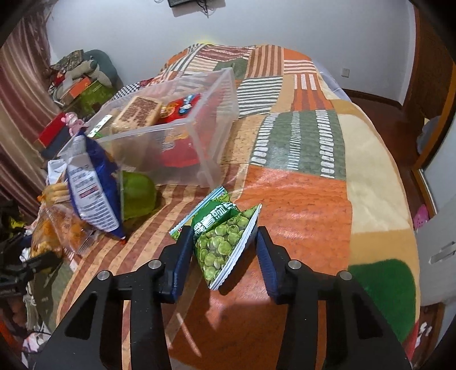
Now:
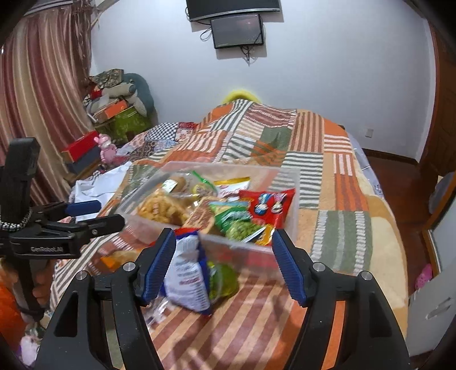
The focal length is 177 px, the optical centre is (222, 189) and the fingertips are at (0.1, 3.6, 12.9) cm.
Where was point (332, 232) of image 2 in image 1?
[282, 127]
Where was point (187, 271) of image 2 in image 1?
[82, 180]
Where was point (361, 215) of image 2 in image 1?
[323, 112]
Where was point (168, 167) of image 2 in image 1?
[108, 106]
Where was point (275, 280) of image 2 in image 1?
[207, 188]
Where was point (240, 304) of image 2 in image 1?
[161, 220]
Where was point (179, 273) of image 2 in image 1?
[76, 184]
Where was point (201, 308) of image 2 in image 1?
[109, 228]
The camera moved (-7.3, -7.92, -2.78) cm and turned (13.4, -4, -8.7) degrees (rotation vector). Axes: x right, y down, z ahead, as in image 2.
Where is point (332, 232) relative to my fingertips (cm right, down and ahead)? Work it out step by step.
Match in image 1: (282, 127)
Lens distortion: too large to triangulate
Estimated depth ~ 22.1 cm
Right of the camera ~ 16.3 cm
Down from the camera ~ 6.6 cm
From the fingertips = (right, down, depth) - fingertips = (16.3, 6.6, 22.1) - (0.1, 3.6, 12.9) = (16.2, 3.0, 9.2) cm
Is that point where the fingertips would close? no
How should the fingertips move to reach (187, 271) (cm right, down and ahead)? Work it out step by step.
Match in image 1: (82, 180)
Lens distortion: too large to triangulate
Estimated depth ~ 14.5 cm
Right of the camera ~ -3.2 cm
Down from the camera ~ 7.5 cm
From the fingertips = (right, down, depth) - fingertips = (-3.2, 7.5, 14.5) - (0.1, 3.6, 12.9) = (-3.3, 3.9, 1.6) cm
Is that point where the fingertips would close? no
